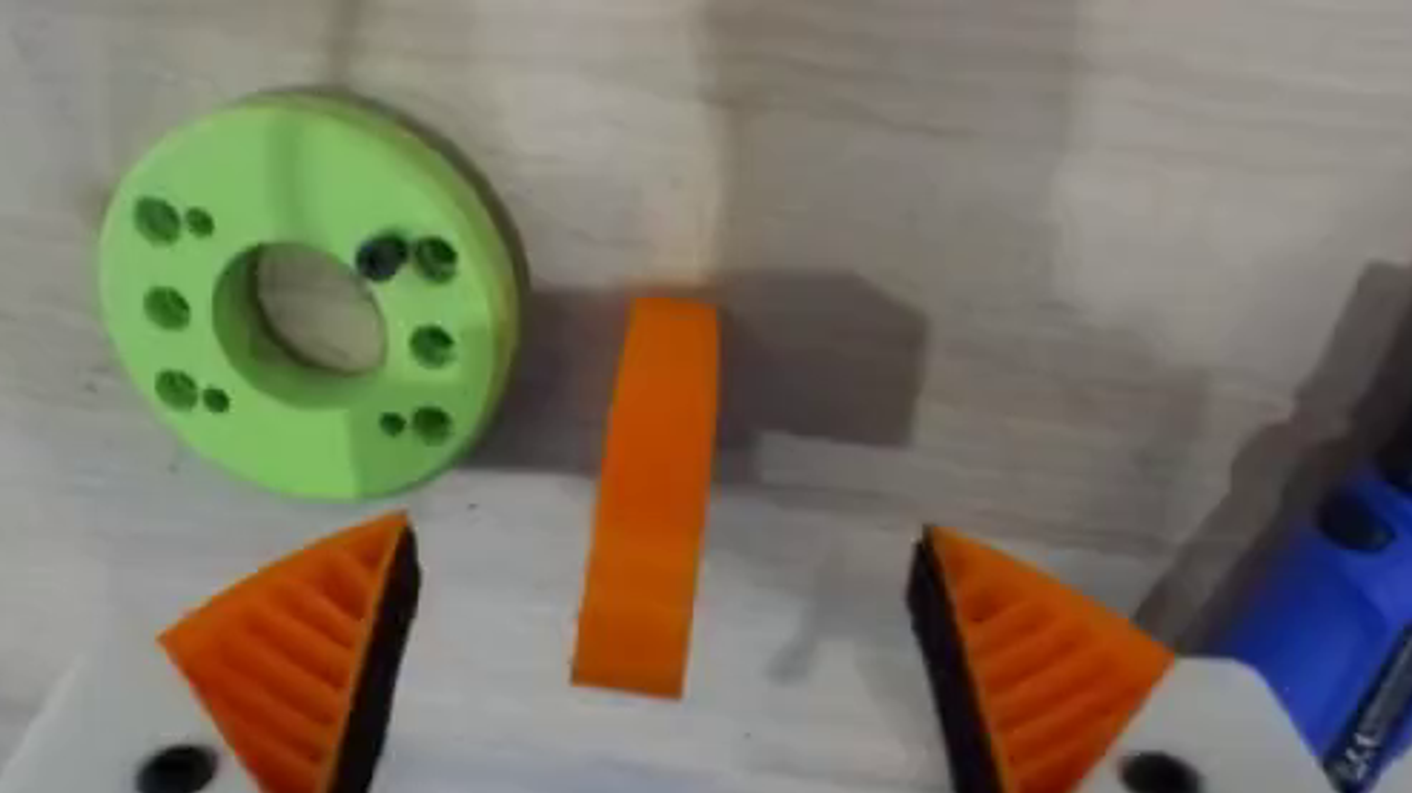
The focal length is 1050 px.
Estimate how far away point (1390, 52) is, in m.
0.200
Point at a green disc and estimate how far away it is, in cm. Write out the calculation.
Location: (302, 170)
Edges: (159, 143), (465, 449)
Span in the image = √((465 − 159)² + (449 − 143)²) = 433 px
Actual span ≈ 8.6 cm
Distance from the camera = focal length × actual span / span in the image = 1050 × 8.6 / 433 = 20.9 cm
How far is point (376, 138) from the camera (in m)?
0.206
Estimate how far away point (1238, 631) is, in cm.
24.3
